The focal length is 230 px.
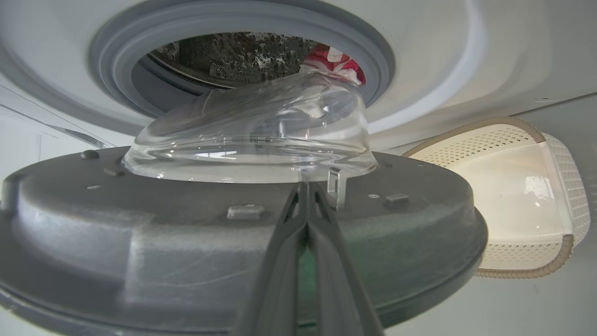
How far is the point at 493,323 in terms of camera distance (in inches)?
15.53

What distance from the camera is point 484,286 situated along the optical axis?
1.369 feet

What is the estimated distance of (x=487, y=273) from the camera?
402 millimetres

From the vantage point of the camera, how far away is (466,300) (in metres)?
0.44

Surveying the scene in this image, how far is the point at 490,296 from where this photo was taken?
1.332 ft
